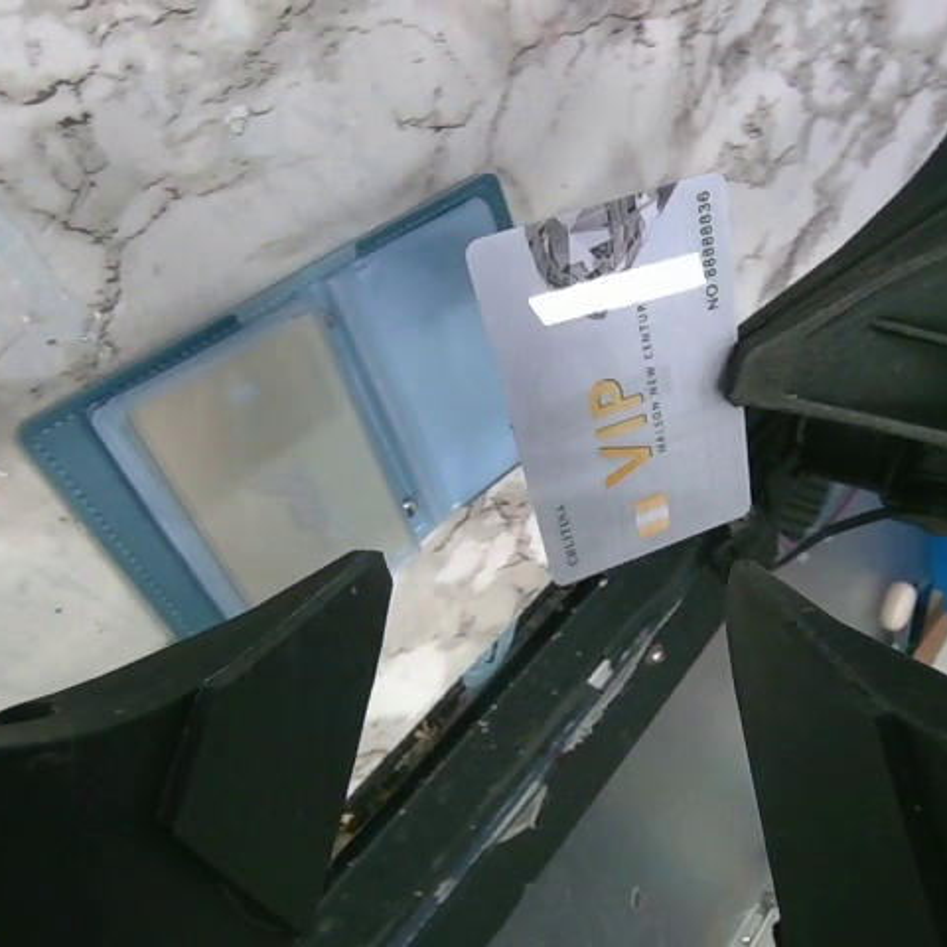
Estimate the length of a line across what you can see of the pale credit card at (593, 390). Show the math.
Physical span ≈ 4.9 cm
Opposite edges: (510, 413), (727, 355)
Span in pixels = √((727 - 510)² + (413 - 355)²) = 225 px
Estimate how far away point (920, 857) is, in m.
0.062
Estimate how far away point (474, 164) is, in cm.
25.4
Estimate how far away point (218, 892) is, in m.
0.082
